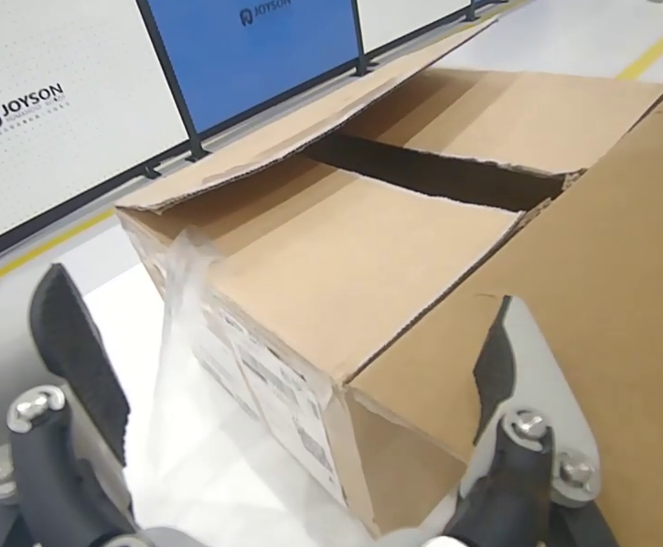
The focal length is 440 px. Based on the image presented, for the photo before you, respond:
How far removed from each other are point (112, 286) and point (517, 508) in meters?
0.529

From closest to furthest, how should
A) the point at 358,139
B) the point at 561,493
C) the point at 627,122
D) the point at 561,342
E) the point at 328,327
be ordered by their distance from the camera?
the point at 561,493
the point at 561,342
the point at 328,327
the point at 627,122
the point at 358,139

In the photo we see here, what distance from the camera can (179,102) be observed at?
7.922 ft

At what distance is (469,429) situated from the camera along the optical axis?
122 mm

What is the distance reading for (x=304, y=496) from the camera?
0.283 meters

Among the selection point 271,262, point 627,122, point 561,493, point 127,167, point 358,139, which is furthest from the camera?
point 127,167

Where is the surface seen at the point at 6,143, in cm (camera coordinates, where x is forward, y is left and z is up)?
(189.4, 153.5, 62.3)

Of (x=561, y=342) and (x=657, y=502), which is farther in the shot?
(x=561, y=342)

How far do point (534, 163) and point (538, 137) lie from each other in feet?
0.099

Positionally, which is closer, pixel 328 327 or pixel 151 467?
pixel 328 327

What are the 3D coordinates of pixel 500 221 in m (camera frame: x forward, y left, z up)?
(0.190, -0.070, 0.021)

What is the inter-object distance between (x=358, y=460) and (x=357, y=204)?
0.119 meters

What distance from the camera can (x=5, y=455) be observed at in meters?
0.075

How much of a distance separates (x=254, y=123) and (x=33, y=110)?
1281 mm

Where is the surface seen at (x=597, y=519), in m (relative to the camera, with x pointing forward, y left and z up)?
(0.081, -0.048, -0.045)

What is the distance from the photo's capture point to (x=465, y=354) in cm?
14.2

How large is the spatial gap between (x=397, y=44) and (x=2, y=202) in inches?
115.84

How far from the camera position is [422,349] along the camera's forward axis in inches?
5.75

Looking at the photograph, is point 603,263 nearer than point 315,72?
Yes

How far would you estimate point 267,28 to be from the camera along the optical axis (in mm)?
2643

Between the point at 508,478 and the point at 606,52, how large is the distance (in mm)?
3309

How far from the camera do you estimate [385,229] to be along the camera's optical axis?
0.661 feet

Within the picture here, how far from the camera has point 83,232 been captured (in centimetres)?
205.8
